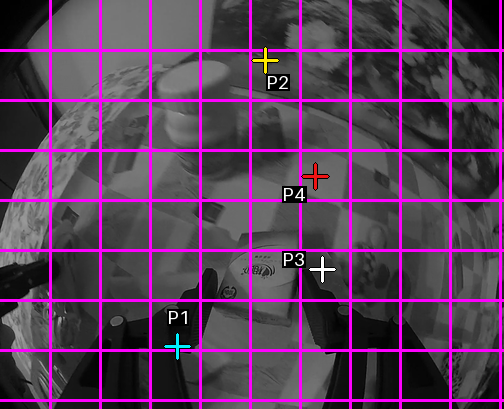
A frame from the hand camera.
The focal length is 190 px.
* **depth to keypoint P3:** 16.1 cm
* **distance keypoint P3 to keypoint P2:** 27.2 cm
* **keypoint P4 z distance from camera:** 19.4 cm
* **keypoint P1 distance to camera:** 6.1 cm
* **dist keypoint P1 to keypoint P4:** 19.0 cm
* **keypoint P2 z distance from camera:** 20.1 cm
